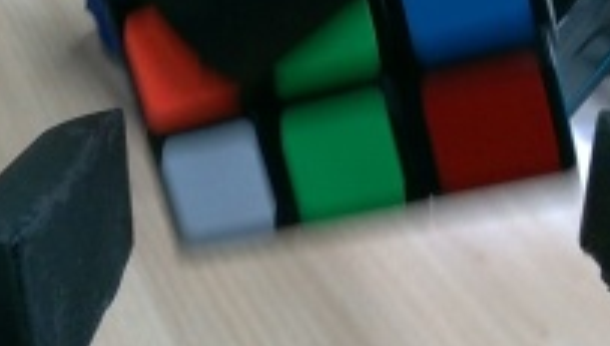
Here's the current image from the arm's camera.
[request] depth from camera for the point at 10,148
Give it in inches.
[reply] 8.7 in
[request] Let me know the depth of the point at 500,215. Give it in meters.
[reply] 0.351 m
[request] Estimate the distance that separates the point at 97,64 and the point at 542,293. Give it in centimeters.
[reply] 22.9 cm
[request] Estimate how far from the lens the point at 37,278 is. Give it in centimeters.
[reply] 8.2 cm
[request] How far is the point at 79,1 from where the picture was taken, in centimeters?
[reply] 31.0 cm
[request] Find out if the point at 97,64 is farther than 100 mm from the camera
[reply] Yes
